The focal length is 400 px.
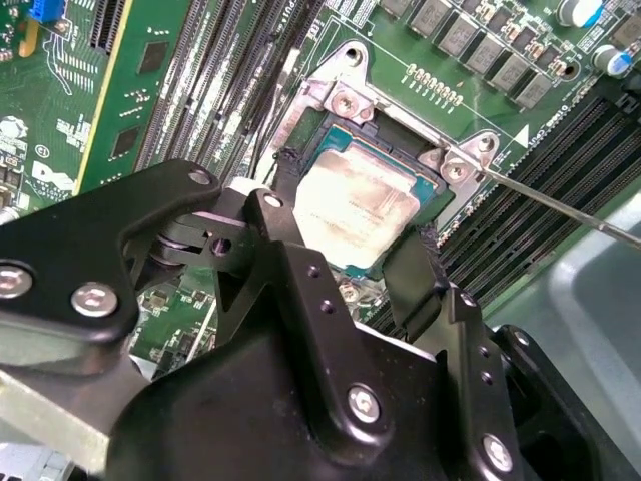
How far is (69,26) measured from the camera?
123 millimetres

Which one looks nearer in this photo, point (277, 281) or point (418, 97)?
point (277, 281)

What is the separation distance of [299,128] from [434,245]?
0.064m

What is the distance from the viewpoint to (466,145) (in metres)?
0.140

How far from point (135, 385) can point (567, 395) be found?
96 millimetres

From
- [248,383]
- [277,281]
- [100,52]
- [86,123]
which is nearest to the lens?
[248,383]

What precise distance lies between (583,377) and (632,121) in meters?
0.089

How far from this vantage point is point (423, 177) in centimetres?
14.4

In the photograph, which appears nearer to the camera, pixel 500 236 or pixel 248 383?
pixel 248 383

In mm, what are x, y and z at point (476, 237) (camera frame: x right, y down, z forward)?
(64, 0, 162)

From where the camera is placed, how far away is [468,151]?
5.55 inches

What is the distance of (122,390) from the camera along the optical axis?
0.060 metres

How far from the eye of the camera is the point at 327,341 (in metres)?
0.069

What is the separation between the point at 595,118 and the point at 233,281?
129 millimetres

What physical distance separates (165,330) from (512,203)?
0.174 metres

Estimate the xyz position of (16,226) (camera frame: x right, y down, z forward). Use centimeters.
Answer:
(-5.0, -0.2, 6.5)

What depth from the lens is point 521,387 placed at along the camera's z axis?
100mm

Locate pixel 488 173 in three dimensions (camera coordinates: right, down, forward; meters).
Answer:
(0.059, -0.022, 0.137)

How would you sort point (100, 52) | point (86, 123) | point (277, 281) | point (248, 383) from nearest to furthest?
point (248, 383)
point (277, 281)
point (100, 52)
point (86, 123)

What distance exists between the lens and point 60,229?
6.8 cm

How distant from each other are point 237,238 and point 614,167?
0.134m

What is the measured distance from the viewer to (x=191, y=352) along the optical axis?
0.212 meters

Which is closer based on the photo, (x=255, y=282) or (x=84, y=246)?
(x=84, y=246)
